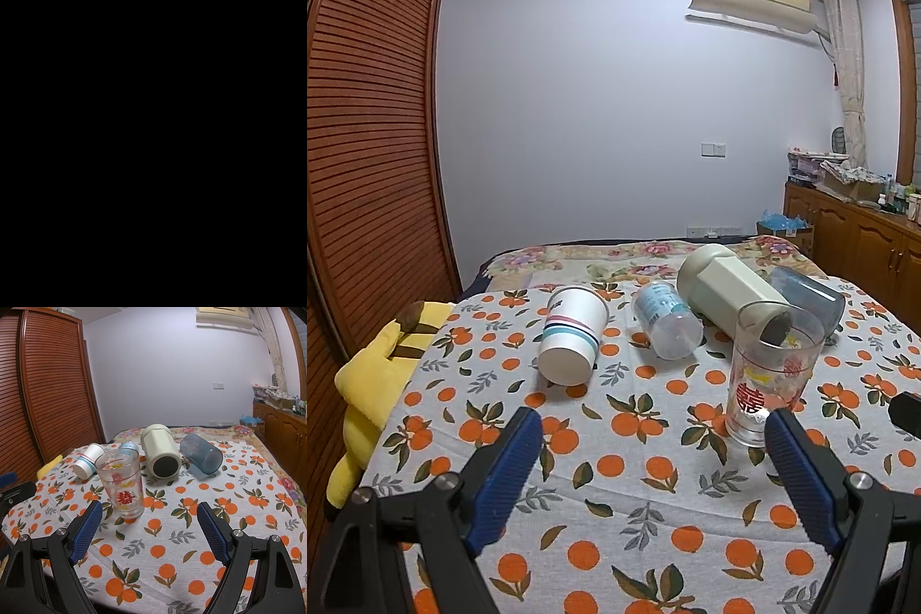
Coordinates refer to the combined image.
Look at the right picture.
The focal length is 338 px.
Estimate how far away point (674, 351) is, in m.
0.34
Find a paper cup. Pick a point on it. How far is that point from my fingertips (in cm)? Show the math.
Where the fingertips would meet: at (653, 411), depth ≈ 13.1 cm
Paper cup: at (571, 342), depth ≈ 29.4 cm
Ahead = object depth - fingertip depth = 29.4 - 13.1 = 16.3 cm
Right of the fingertips ≈ -7.3 cm
Down from the fingertips ≈ -1.8 cm
Distance = √(ahead² + right² + down²) = √(16.3² + (-7.3)² + (-1.8)²) = 18.0 cm
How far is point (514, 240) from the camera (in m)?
2.05
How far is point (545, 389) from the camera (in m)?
0.30
